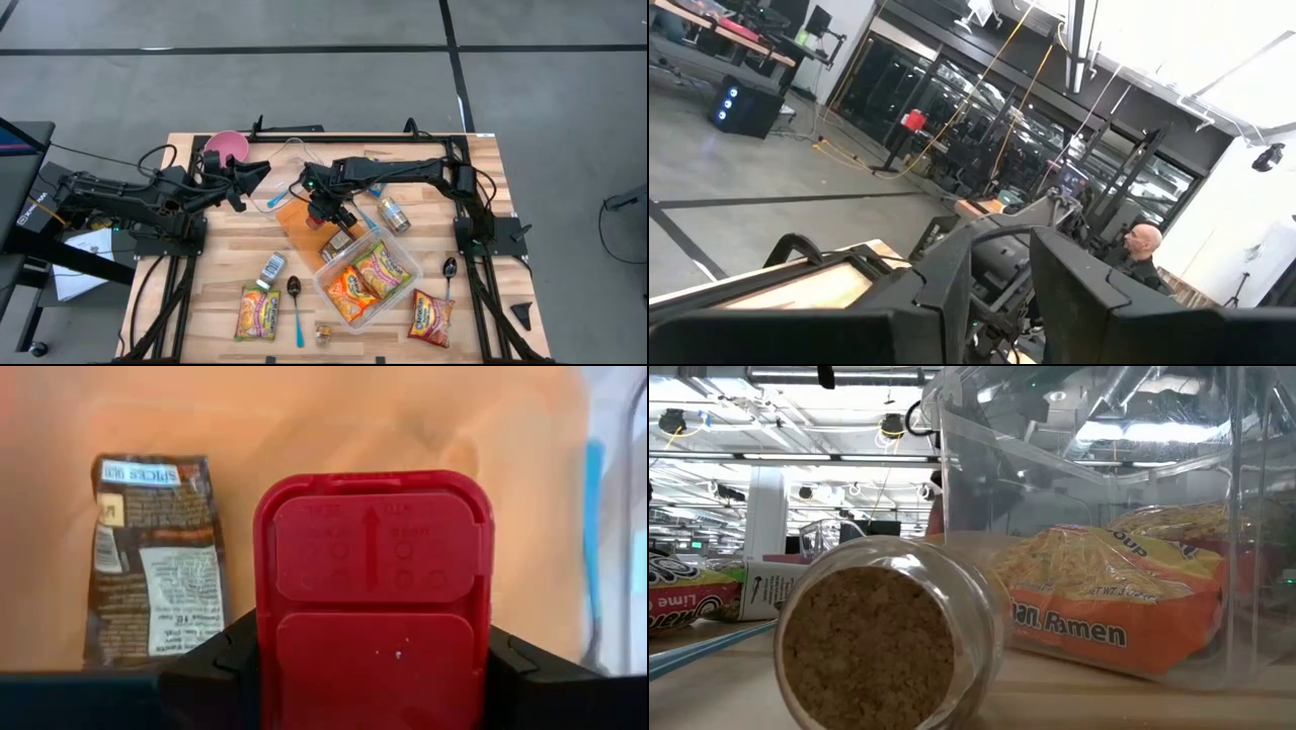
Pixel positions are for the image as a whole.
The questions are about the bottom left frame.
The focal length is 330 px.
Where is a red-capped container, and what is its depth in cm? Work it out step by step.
Position in the image: (373, 604)
Opposite edges: (257, 599), (488, 599)
Apparent size = 488 - 257 = 231 px
Physical size ≈ 4.6 cm
Distance = focal length × physical size / apparent size = 330 × 4.6 / 231 = 6.6 cm
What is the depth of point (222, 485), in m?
0.19
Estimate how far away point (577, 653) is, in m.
0.21
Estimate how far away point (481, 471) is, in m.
0.20
